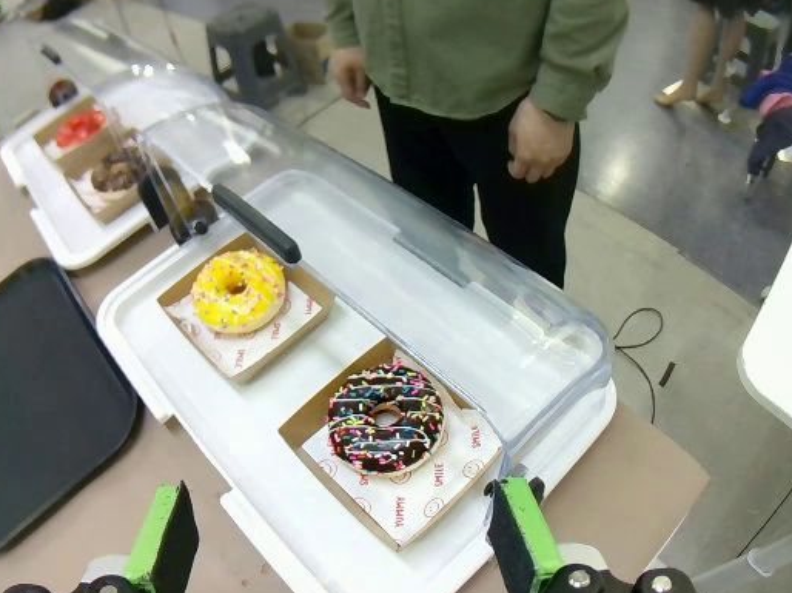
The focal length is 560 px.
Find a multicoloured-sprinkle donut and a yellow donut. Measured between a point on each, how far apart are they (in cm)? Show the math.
Multicoloured-sprinkle donut: at (396, 391), depth ~ 43.1 cm
Yellow donut: at (239, 290), depth ~ 53.3 cm
Offset across the image ~ 17.2 cm
Depth offset = 53.3 - 43.1 = 10.2 cm
Straight-line distance = sqrt(offset across the image**2 + depth offset**2) = sqrt(17.2**2 + 10.2**2) = 20.0 cm
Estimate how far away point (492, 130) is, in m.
0.781
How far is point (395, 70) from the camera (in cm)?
73.3
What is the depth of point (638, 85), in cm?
206.2
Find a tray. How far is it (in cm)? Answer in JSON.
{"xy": [26, 399], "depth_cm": 52.0}
